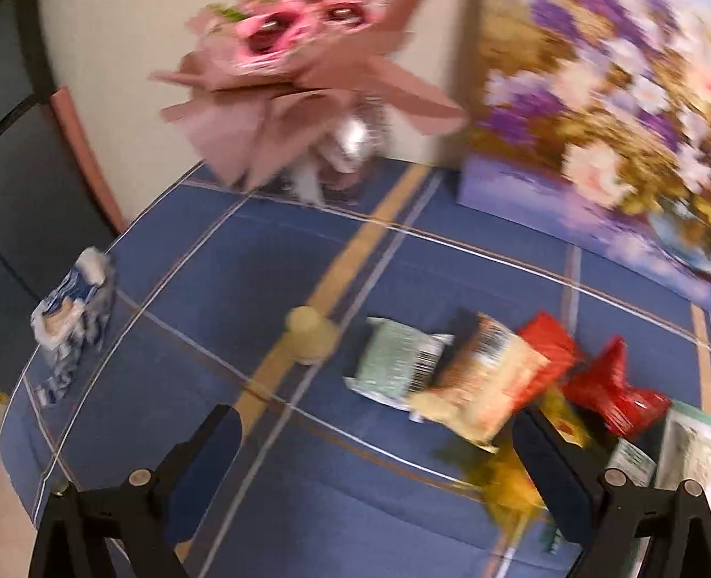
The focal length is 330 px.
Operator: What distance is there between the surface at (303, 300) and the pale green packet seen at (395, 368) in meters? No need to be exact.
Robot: 0.12 metres
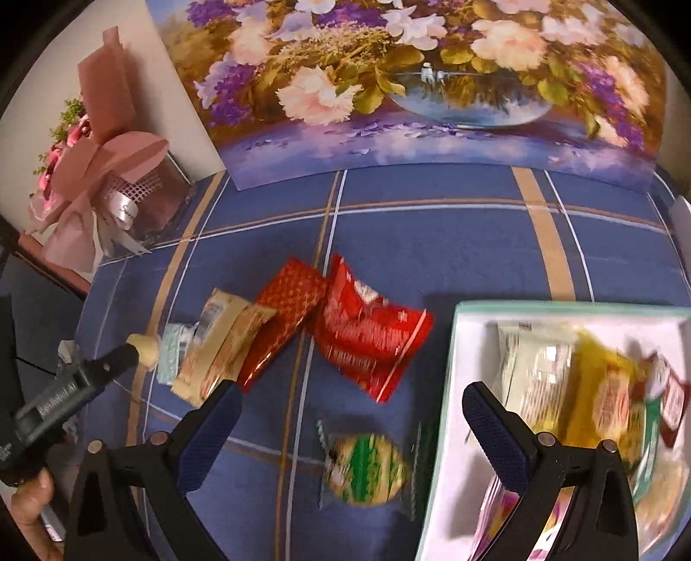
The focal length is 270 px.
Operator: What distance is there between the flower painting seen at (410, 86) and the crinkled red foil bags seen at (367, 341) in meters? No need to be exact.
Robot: 0.24 metres
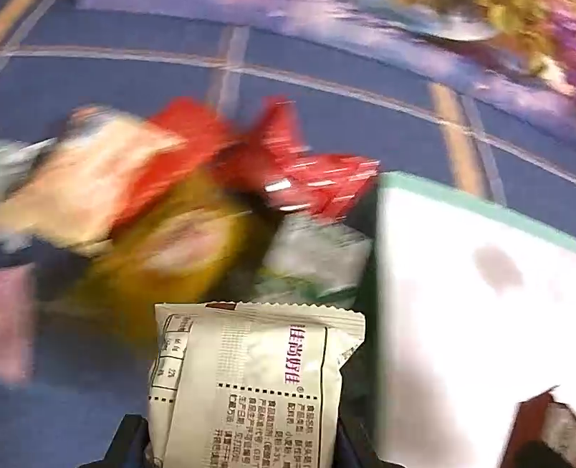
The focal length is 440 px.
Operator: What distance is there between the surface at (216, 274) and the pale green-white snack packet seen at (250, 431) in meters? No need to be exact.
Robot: 0.11 metres
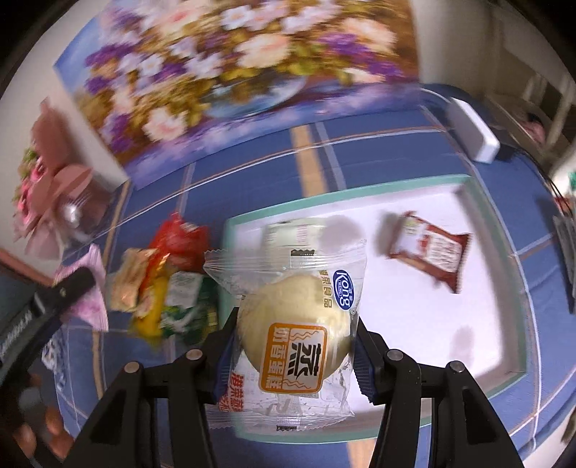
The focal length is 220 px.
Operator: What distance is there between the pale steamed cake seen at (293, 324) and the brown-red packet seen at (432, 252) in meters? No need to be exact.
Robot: 0.16 metres
